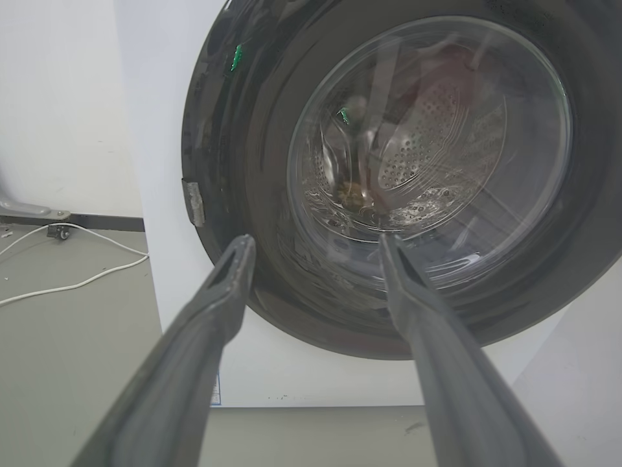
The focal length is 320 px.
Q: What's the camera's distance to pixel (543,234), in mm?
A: That's 368 millimetres.
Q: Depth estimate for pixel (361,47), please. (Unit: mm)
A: Maybe 276 millimetres.
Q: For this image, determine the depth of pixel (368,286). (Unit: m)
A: That's 0.420 metres.
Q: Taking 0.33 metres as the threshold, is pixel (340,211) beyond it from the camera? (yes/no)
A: Yes
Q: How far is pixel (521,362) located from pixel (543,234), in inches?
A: The distance is about 12.5 inches.
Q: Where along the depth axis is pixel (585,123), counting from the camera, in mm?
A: The camera is 296 millimetres from pixel (585,123).
